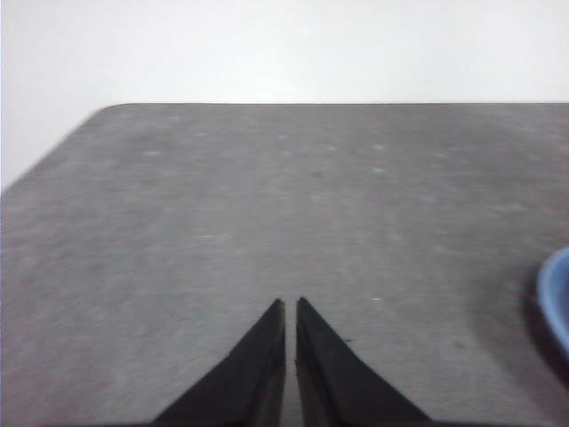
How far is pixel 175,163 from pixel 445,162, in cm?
34.0

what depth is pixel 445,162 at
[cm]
51.3

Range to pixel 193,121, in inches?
25.0

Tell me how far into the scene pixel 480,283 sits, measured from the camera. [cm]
32.1

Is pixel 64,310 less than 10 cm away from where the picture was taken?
No.

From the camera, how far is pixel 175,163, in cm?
50.5

